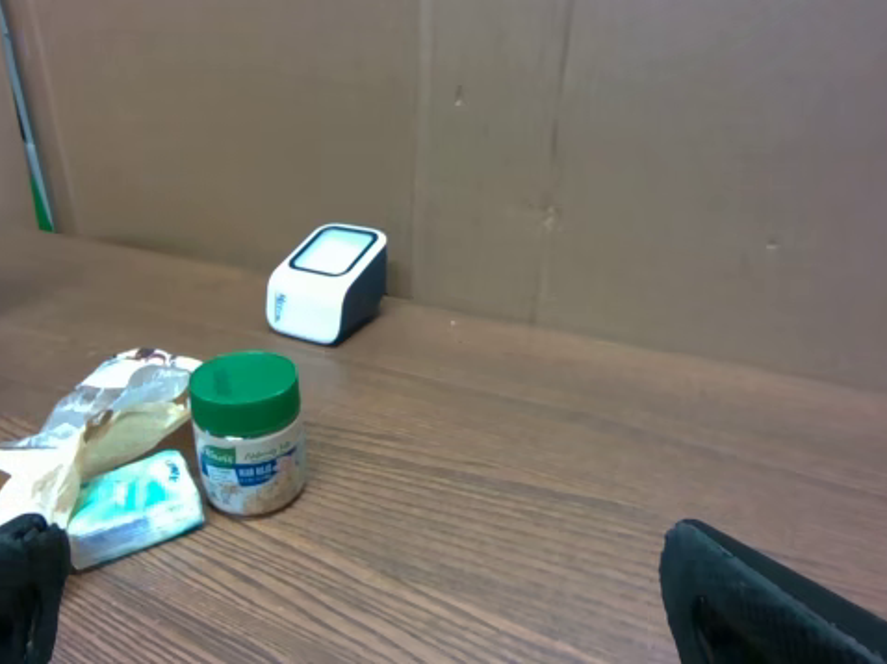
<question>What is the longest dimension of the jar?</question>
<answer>~10.1 cm</answer>
